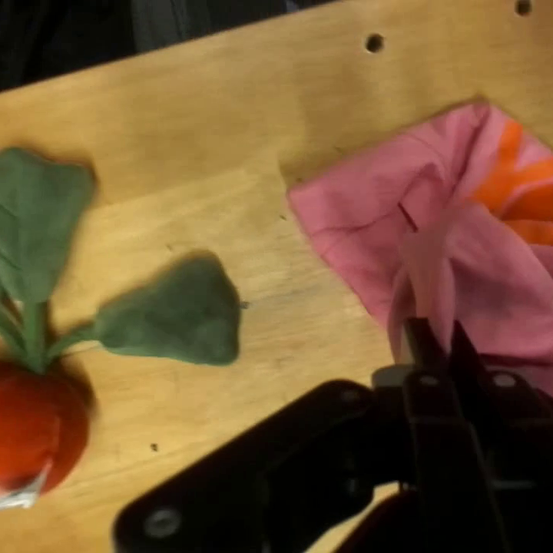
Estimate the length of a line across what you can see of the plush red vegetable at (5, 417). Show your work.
True size: about 6.8 cm
Edge pixels: (5, 361), (5, 495)
Size in the image = 495 - 361 = 134 px
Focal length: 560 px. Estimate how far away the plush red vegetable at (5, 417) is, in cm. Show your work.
Distance = focal length * true size / size in the image = 560 * 6.8 / 134 = 28.4 cm
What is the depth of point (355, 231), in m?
0.308
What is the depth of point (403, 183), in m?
0.302
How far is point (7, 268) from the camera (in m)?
0.290
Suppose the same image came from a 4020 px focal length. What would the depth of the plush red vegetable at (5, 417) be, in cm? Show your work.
Distance = focal length * true size / size in the image = 4020 * 6.8 / 134 = 204.0 cm
